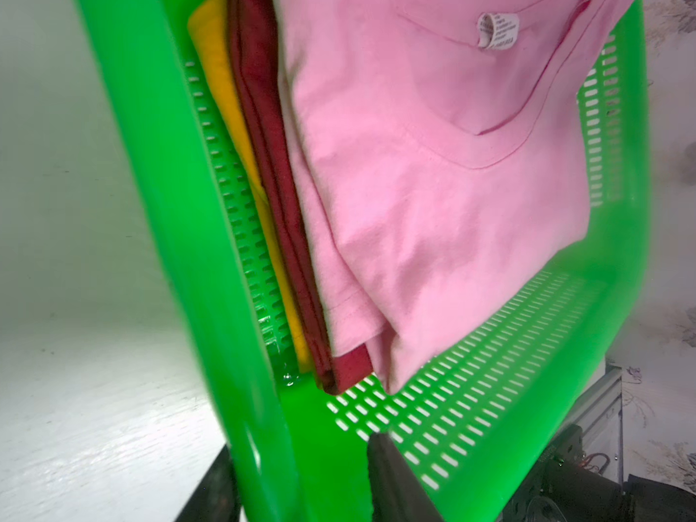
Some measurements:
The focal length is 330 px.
### What's the camera depth reading for point [278, 293]? (Unit: centimetres)
16.2 cm

### whether point [671, 387] is farther from the viewer than point [313, 299]
yes

### What's the distance from my viewpoint to point [438, 200]? (Unit: centimetres)
18.1 cm

### Which of point [291, 306] and point [629, 360] is the camera farther from?
point [629, 360]

### What distance is point [371, 256] from the camera at? (Unit: centimetres)
15.7 cm

### Measure how far point [371, 256] and point [629, 360] are from each other. (Unit: centimetres)
69.4 cm

